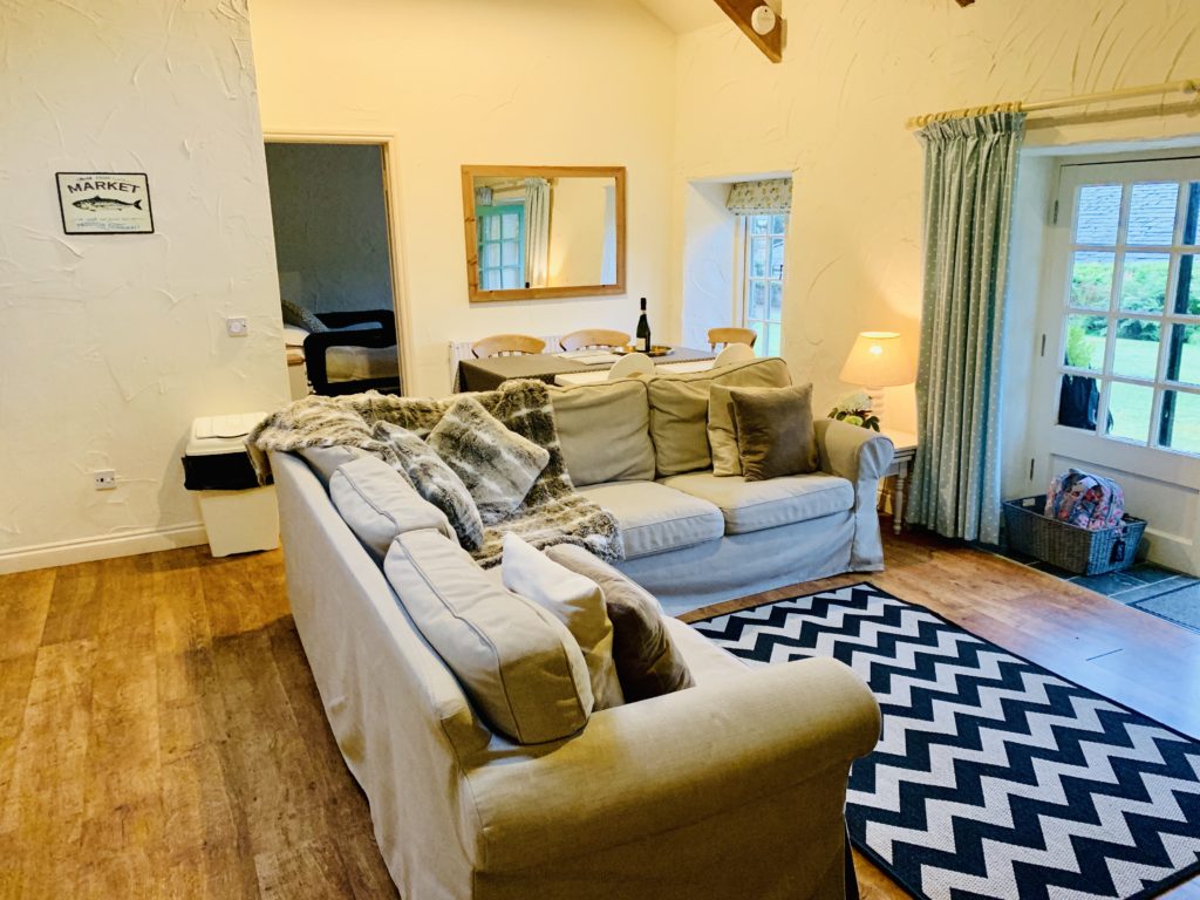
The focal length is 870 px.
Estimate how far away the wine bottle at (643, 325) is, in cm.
521.1
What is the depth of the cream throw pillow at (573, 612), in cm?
169.0
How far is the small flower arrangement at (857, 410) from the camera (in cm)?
421.5
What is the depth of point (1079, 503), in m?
3.848
